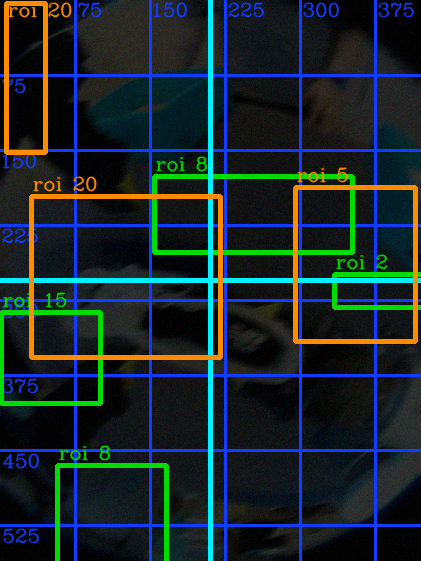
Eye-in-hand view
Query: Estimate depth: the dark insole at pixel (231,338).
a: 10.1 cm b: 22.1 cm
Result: b: 22.1 cm
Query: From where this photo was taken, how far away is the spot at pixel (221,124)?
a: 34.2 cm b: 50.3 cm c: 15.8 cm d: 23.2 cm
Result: a: 34.2 cm
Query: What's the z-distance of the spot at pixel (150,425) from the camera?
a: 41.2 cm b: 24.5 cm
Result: b: 24.5 cm
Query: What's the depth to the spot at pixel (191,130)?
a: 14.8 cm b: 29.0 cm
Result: b: 29.0 cm
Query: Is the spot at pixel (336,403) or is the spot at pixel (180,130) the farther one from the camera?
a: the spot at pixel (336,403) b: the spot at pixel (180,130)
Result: b: the spot at pixel (180,130)
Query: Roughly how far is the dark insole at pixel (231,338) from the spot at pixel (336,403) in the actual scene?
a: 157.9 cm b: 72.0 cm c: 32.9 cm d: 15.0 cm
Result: d: 15.0 cm
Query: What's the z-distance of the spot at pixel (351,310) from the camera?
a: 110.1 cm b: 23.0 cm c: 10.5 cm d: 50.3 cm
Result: b: 23.0 cm
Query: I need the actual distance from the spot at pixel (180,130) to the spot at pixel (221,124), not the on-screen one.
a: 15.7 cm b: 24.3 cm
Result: a: 15.7 cm
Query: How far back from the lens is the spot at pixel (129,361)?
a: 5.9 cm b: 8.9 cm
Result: b: 8.9 cm
